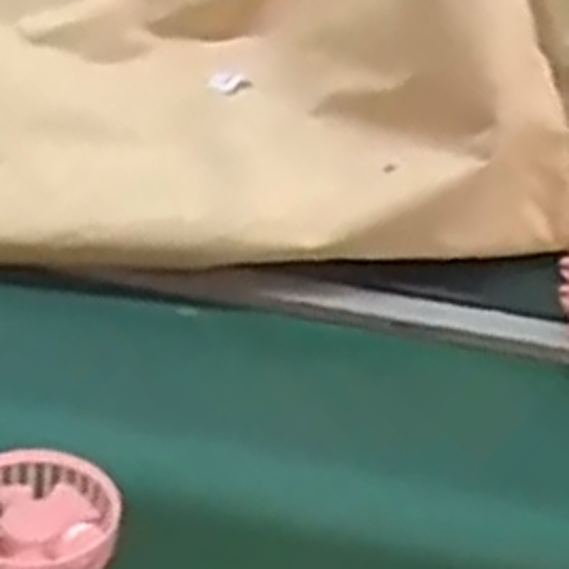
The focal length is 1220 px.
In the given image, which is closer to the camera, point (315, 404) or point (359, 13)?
point (315, 404)

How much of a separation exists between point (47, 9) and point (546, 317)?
0.504 metres

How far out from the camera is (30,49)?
104.5 centimetres

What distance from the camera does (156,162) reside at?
95.6 centimetres

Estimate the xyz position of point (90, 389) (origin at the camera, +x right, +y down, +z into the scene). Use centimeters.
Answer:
(-12.9, 7.0, 80.8)

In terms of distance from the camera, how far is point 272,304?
2.939ft

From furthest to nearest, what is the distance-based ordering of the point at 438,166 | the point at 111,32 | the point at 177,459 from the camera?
1. the point at 111,32
2. the point at 438,166
3. the point at 177,459

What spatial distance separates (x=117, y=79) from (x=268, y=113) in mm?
145

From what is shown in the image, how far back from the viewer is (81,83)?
102.3cm

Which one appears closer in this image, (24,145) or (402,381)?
(402,381)

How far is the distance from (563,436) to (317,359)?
169mm

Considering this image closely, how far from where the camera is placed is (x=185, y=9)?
1.034m

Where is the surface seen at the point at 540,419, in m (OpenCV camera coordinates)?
(0.166, 0.087, 0.822)

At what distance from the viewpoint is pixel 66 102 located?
3.298 ft

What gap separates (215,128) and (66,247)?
0.159 metres

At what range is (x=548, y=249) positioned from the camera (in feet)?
3.162

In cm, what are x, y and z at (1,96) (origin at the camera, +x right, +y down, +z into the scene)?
(-23.8, -15.8, 100.7)

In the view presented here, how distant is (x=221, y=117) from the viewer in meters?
0.975

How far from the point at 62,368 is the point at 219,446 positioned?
11.8cm

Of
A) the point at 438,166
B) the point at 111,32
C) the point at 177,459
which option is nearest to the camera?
the point at 177,459

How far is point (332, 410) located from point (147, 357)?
13.1 cm

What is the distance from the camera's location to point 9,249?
0.897 metres

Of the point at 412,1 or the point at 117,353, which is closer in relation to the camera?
the point at 117,353
